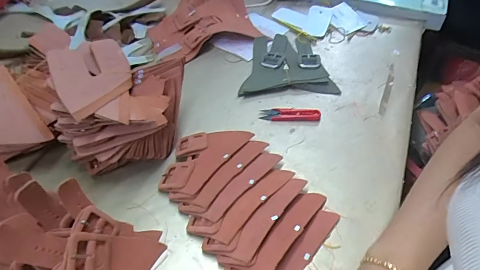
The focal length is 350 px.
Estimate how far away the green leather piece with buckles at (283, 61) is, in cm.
68.5
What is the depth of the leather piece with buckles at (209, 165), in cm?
52.2
